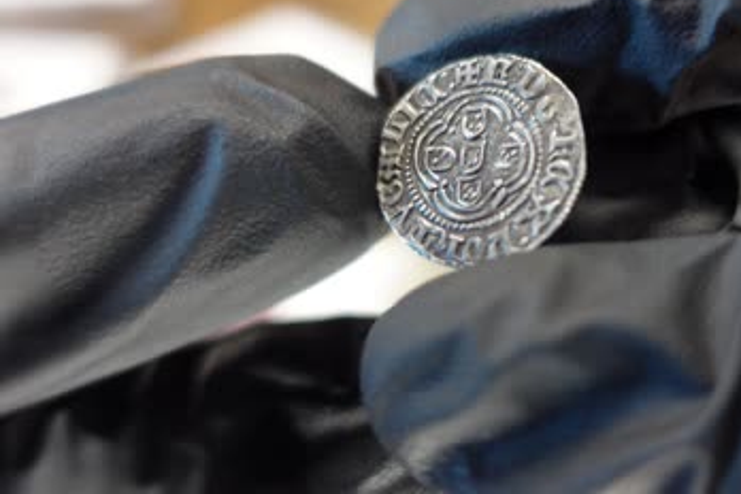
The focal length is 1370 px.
**Question:** Do you know how wide the silver coin at (482,160) is (centimeters)?
**Answer:** Roughly 1.9 cm.

**Question:** Let me know the depth of the silver coin at (482,160). (Unit: centimeters)
**Answer:** Roughly 11.8 cm.

